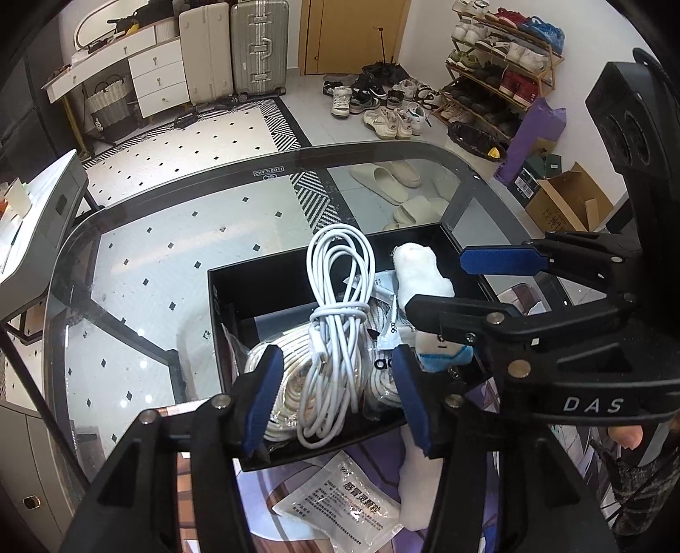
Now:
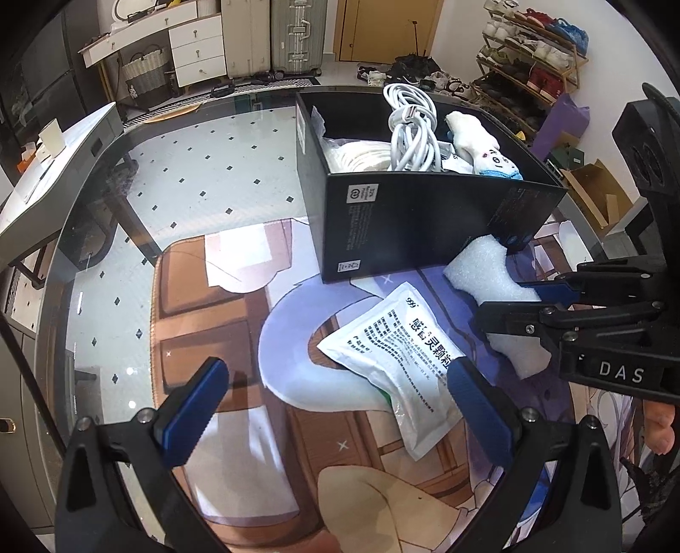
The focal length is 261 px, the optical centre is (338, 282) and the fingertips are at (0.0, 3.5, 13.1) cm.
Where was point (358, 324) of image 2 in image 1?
[301, 493]
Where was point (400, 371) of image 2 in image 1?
[332, 526]
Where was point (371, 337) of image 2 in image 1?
[311, 501]
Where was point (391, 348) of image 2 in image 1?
[326, 509]
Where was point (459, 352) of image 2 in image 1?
[387, 499]
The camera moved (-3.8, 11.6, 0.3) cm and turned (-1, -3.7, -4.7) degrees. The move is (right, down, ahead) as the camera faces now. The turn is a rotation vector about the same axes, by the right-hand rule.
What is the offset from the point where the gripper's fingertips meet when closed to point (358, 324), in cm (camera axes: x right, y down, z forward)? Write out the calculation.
Match in image 1: (301, 493)
Lens distortion: too large to triangulate
Estimated depth: about 13.2 cm
Right of the camera = (x - centre x) * depth / focal length = (358 - 338) * 13.2 / 261 = 1.0 cm
Down from the camera = (y - centre y) * depth / focal length = (324 - 282) * 13.2 / 261 = 2.1 cm
Offset = (right, down, depth) - fingertips = (1.0, 2.1, 13.2) - (0.0, 3.5, 13.1) = (1.0, -1.4, 0.1) cm
Is that point where the fingertips would close? maybe
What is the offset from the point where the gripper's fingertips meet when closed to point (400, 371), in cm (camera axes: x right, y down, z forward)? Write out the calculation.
Match in image 1: (332, 526)
Lens distortion: too large to triangulate
Estimated depth: about 11.5 cm
Right of the camera: about 2.9 cm
Down from the camera: about 4.2 cm
Offset = (right, down, depth) - fingertips = (2.9, 4.2, 11.5) - (0.0, 3.5, 13.1) = (2.9, 0.7, -1.6) cm
Is that point where the fingertips would close? maybe
